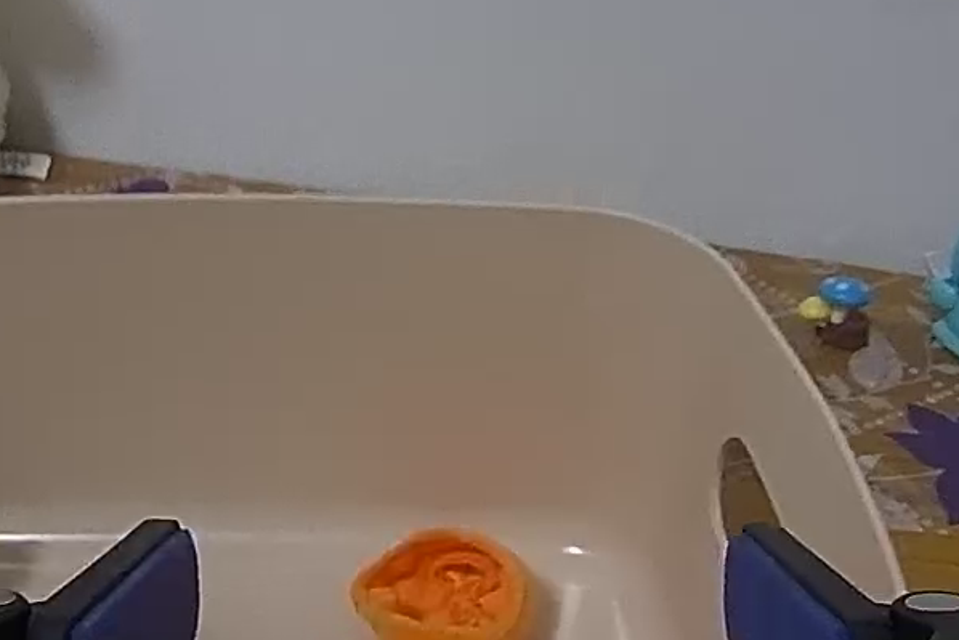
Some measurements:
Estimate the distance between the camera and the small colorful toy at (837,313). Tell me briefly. Roughly 484 mm from the viewpoint.
